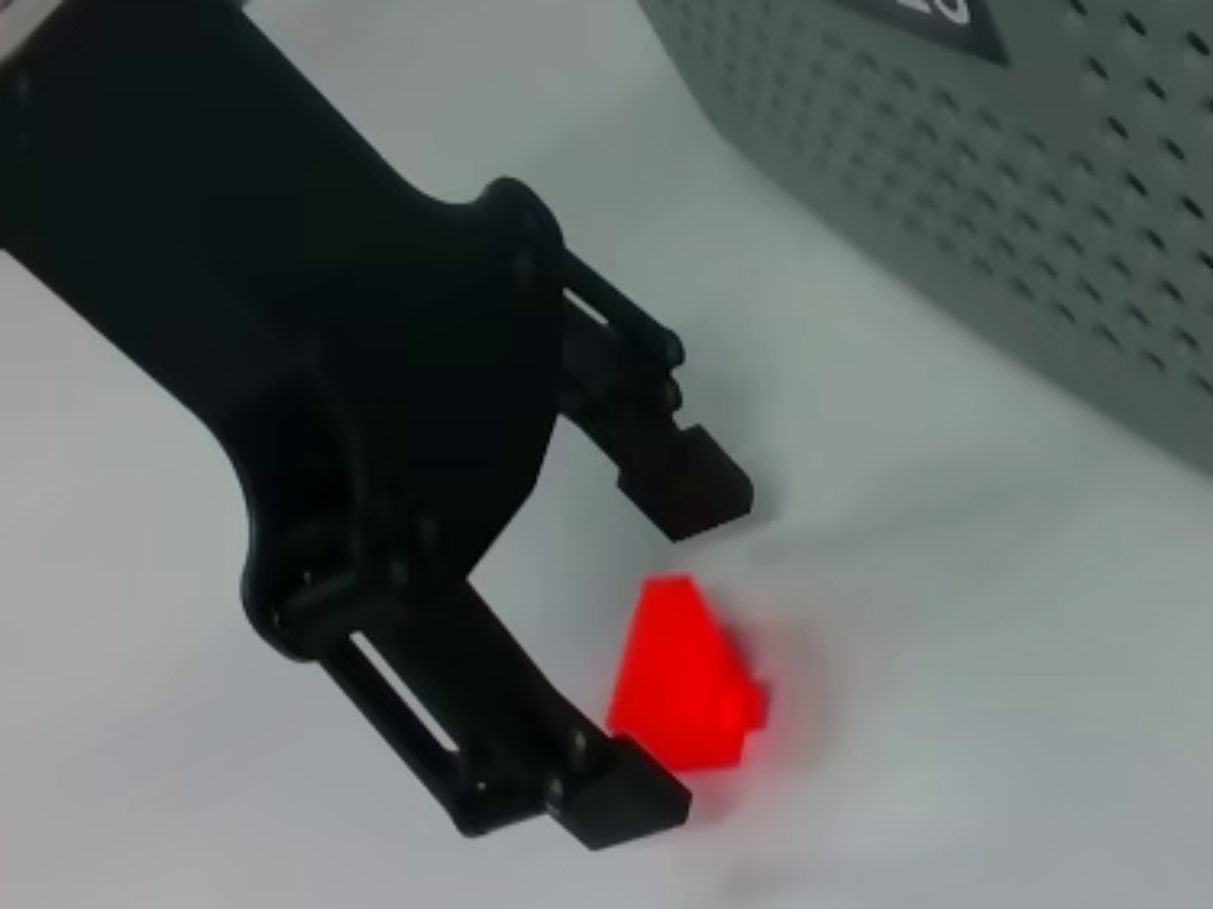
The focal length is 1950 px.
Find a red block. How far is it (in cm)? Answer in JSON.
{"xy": [690, 677], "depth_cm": 32.3}
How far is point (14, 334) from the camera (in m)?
0.523
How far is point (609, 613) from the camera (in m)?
0.361
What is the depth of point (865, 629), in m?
0.333
